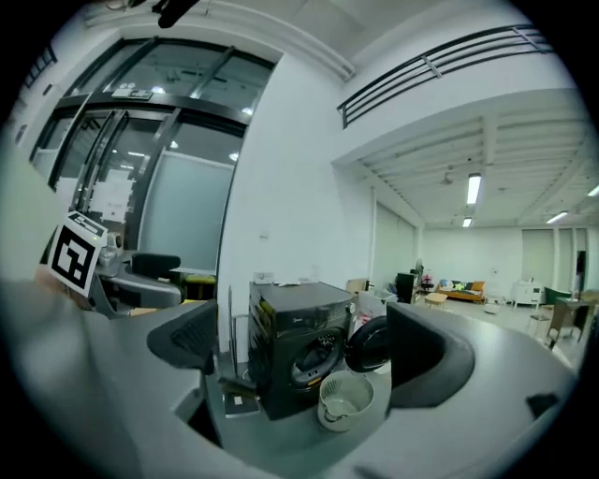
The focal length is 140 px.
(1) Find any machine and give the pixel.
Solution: (291, 351)
